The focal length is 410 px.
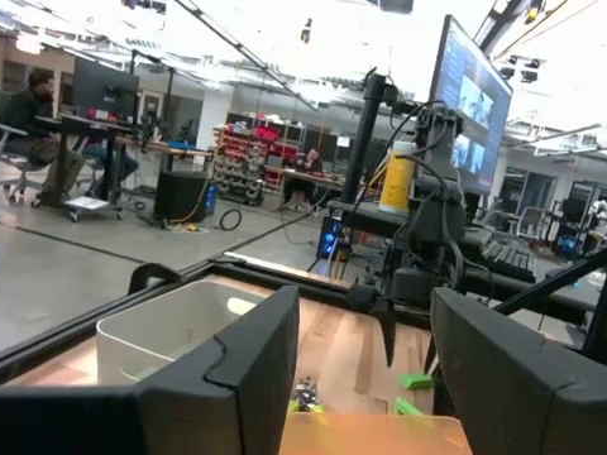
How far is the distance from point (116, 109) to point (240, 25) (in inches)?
71.63

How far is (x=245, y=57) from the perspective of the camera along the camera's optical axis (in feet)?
16.264

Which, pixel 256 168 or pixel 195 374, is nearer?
pixel 195 374

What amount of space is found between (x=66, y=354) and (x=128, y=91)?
13.796ft

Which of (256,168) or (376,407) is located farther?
(256,168)

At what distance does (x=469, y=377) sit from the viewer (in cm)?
8.1

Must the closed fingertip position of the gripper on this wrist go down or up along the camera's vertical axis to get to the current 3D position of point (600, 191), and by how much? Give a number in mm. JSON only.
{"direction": "up", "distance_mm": 402}

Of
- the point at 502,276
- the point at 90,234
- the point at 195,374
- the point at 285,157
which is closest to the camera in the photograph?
the point at 195,374

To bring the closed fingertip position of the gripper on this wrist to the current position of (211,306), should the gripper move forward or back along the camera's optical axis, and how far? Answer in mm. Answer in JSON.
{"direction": "forward", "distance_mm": 434}

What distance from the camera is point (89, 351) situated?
49.7cm

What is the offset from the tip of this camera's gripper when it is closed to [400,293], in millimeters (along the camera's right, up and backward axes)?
(104, -63, -395)

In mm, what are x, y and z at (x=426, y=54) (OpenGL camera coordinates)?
(1358, 1896, -4411)

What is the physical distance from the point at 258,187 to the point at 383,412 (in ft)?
14.666

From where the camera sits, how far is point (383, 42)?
452.0cm

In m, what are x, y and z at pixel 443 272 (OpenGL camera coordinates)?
(0.174, -0.056, -0.496)

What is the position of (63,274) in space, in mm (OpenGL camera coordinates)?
(-1493, -297, -2631)

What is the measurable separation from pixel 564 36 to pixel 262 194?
3599 millimetres

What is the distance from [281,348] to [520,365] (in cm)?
4.5

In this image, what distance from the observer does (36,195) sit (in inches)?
158.73

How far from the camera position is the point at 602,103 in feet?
13.152

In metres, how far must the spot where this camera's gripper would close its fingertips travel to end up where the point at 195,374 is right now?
0.057

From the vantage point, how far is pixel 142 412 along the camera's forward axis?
0.119ft

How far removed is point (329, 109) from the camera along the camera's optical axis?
491.7 cm

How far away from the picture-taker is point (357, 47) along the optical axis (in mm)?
4614

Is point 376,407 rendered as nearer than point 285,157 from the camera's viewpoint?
Yes

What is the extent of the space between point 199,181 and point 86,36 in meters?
2.587

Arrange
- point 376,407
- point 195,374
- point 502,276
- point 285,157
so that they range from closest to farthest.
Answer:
point 195,374, point 376,407, point 502,276, point 285,157
